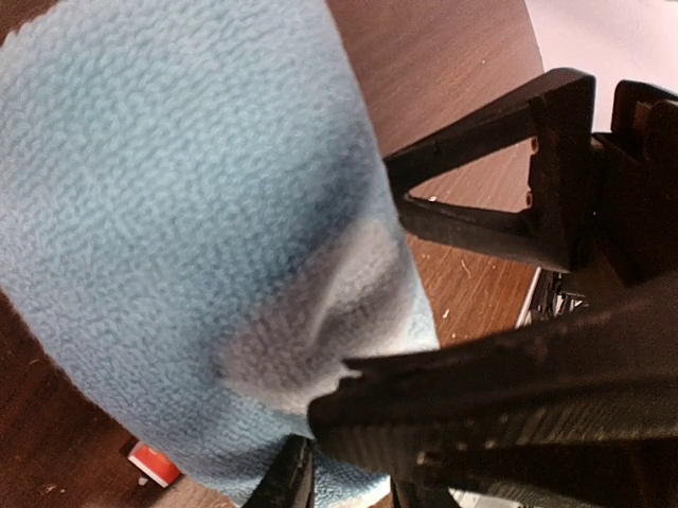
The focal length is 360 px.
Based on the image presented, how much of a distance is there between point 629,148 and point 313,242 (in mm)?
94

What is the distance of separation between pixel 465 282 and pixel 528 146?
7.28 inches

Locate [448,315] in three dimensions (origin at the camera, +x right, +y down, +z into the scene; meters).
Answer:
(0.057, 0.029, 0.196)

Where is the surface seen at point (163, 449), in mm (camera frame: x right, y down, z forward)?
(-40, 41, 64)

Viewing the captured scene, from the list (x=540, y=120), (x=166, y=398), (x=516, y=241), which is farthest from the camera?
(x=516, y=241)

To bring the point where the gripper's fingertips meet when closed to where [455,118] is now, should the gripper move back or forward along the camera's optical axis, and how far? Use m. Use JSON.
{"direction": "forward", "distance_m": 0.092}

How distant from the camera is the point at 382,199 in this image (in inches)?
2.97

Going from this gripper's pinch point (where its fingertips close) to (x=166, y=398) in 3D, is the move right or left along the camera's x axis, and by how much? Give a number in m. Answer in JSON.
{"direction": "left", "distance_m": 0.035}

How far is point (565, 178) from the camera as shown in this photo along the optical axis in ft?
0.29

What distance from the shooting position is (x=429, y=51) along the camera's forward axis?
16.2cm

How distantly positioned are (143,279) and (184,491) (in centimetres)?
7.9

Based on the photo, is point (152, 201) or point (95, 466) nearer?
point (152, 201)

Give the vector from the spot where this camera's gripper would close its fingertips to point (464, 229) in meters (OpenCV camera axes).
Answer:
(0.035, -0.064, 0.012)

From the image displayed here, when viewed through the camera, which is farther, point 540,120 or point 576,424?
point 540,120

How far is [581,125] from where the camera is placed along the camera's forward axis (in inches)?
3.15

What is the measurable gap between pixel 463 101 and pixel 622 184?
0.447 ft

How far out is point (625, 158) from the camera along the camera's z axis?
75 millimetres

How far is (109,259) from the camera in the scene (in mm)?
46

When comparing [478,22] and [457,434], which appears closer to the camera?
[457,434]

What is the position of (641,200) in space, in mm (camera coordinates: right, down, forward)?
(78, -17, 71)

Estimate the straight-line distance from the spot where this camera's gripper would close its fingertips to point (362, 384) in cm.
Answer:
6.1

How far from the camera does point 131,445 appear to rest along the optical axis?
0.247ft

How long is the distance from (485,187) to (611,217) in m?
0.14

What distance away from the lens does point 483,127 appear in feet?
0.28

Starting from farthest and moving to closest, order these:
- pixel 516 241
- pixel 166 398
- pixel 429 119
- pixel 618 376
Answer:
pixel 429 119, pixel 516 241, pixel 166 398, pixel 618 376

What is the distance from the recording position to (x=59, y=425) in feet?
0.20
